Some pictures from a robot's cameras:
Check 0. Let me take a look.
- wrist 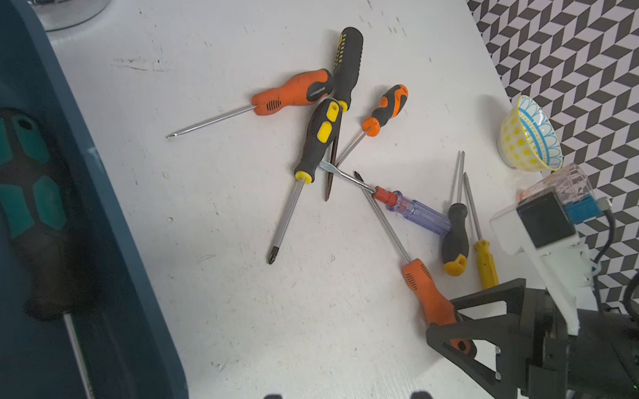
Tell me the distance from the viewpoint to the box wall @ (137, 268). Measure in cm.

From where the picture was taken, the box wall @ (137, 268) is about 12 cm away.

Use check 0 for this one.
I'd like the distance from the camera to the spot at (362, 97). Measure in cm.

The camera sees the spot at (362, 97) at a depth of 36 cm.

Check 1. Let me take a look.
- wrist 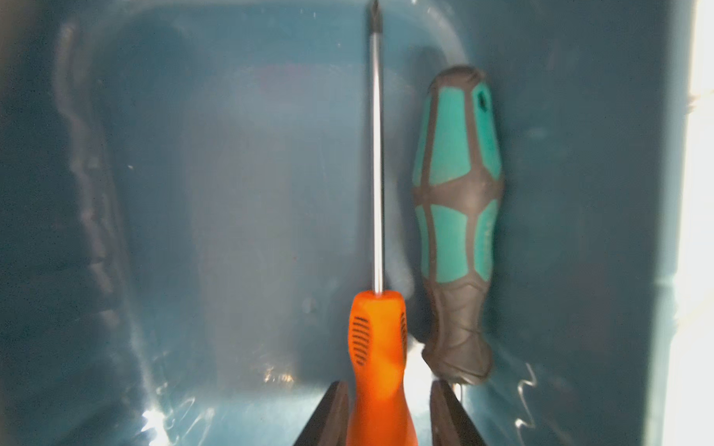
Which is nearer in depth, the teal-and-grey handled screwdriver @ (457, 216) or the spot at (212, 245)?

Out of the teal-and-grey handled screwdriver @ (457, 216) and the spot at (212, 245), closest to the camera is the teal-and-grey handled screwdriver @ (457, 216).

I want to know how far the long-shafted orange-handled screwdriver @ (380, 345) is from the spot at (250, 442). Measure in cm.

Going straight from the long-shafted orange-handled screwdriver @ (380, 345) to the spot at (250, 442) covers 8 cm.

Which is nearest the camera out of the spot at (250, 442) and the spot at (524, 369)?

Between the spot at (250, 442) and the spot at (524, 369), the one more in the foreground is the spot at (524, 369).

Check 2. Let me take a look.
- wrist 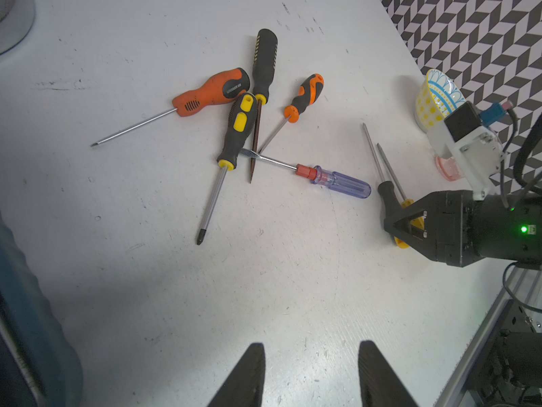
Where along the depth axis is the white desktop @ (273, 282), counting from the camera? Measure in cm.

The white desktop @ (273, 282) sits 21 cm from the camera.

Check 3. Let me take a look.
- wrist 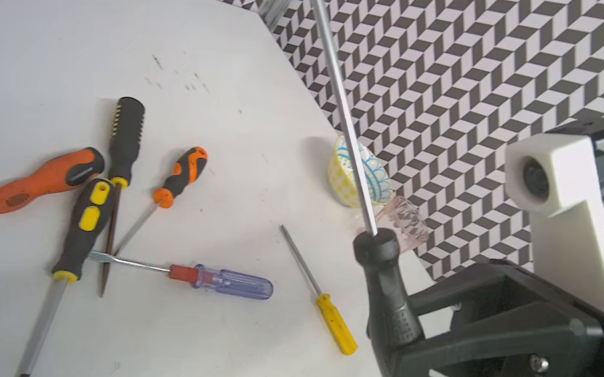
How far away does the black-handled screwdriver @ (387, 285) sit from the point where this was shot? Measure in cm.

In this image, the depth of the black-handled screwdriver @ (387, 285) is roughly 17 cm.

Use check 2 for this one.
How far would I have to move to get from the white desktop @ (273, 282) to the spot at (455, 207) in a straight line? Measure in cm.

Going straight from the white desktop @ (273, 282) to the spot at (455, 207) covers 17 cm.

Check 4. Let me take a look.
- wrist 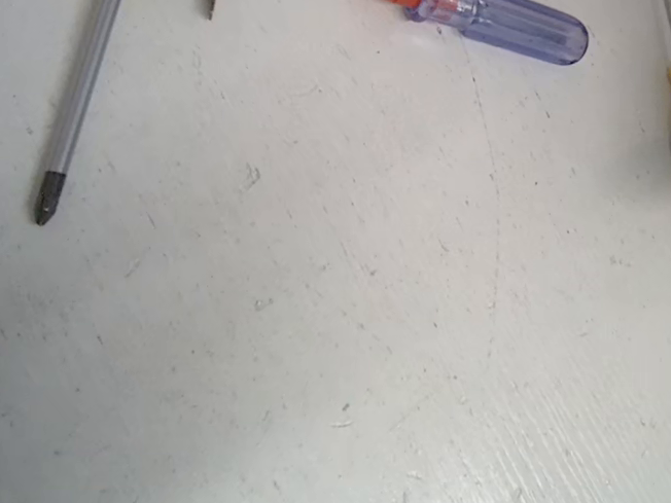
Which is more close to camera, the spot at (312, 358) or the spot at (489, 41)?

Depth-wise, of the spot at (312, 358) and the spot at (489, 41), the nearer is the spot at (312, 358).

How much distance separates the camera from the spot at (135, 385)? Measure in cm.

The spot at (135, 385) lies at roughly 20 cm from the camera.

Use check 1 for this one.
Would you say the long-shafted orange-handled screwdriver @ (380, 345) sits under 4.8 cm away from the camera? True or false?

false

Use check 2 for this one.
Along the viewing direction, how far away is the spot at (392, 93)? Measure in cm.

The spot at (392, 93) lies at roughly 41 cm from the camera.

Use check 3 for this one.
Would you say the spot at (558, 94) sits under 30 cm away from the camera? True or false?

false

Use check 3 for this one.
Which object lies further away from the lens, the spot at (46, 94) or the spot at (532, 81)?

Out of the spot at (46, 94) and the spot at (532, 81), the one further from the camera is the spot at (532, 81).

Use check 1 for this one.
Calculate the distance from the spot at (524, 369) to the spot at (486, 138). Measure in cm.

From the spot at (524, 369) to the spot at (486, 138) it is 7 cm.

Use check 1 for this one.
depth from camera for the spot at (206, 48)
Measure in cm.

From the lens, the spot at (206, 48) is about 10 cm away.

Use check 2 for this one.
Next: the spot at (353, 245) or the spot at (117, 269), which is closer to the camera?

Of the two, the spot at (353, 245) and the spot at (117, 269), the one nearest the camera is the spot at (117, 269).

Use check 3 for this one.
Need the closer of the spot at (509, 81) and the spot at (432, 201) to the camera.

Between the spot at (509, 81) and the spot at (432, 201), the one closer to the camera is the spot at (509, 81).

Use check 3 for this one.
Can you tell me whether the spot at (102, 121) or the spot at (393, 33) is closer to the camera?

Between the spot at (102, 121) and the spot at (393, 33), the one closer to the camera is the spot at (102, 121).

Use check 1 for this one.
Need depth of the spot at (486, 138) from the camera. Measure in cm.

The camera sees the spot at (486, 138) at a depth of 8 cm.

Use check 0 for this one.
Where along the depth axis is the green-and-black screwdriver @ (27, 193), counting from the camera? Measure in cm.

The green-and-black screwdriver @ (27, 193) appears at a camera distance of 14 cm.

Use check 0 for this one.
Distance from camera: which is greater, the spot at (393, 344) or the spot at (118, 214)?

From the camera's viewpoint, the farther of the spot at (393, 344) and the spot at (118, 214) is the spot at (393, 344).

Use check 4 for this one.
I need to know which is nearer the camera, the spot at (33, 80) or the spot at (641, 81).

Looking at the spot at (33, 80) and the spot at (641, 81), the camera sits closer to the spot at (33, 80).

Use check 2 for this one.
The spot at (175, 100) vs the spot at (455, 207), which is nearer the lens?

Of the spot at (175, 100) and the spot at (455, 207), the lower depth value goes to the spot at (455, 207).

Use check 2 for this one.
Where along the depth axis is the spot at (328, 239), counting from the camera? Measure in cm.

The picture puts the spot at (328, 239) at a depth of 25 cm.

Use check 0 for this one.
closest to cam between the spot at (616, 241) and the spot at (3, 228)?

In the comparison between the spot at (616, 241) and the spot at (3, 228), the closer to the camera is the spot at (3, 228).

